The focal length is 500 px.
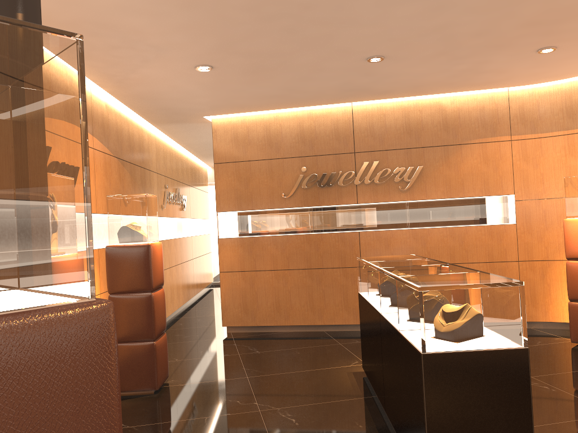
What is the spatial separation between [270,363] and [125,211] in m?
2.42

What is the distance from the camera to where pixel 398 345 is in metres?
3.40

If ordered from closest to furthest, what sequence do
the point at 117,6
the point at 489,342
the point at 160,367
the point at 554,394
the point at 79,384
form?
the point at 79,384 → the point at 489,342 → the point at 117,6 → the point at 554,394 → the point at 160,367

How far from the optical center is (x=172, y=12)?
388 cm

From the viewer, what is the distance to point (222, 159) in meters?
7.64

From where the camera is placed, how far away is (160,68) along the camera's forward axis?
17.1ft

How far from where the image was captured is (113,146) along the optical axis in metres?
6.39

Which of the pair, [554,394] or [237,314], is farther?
[237,314]

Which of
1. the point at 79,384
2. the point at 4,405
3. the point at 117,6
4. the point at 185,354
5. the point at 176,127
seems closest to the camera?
the point at 4,405

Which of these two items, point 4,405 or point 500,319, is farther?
point 500,319

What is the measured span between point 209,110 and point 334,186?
2118 mm

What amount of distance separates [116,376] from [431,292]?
221 centimetres

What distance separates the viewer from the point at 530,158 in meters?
6.83

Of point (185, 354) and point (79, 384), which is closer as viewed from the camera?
point (79, 384)

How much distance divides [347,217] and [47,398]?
660cm

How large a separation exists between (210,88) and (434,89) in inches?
117

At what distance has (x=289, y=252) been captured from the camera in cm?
745

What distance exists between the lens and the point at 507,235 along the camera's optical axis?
22.6ft

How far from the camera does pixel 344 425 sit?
3.95 meters

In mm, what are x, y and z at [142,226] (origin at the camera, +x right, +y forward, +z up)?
(-1467, 5012, -105)

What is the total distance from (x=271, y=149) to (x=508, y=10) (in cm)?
397

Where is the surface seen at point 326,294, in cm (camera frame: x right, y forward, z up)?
(55, 734, -115)

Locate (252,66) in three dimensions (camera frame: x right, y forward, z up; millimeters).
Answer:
(-392, 5311, 1596)
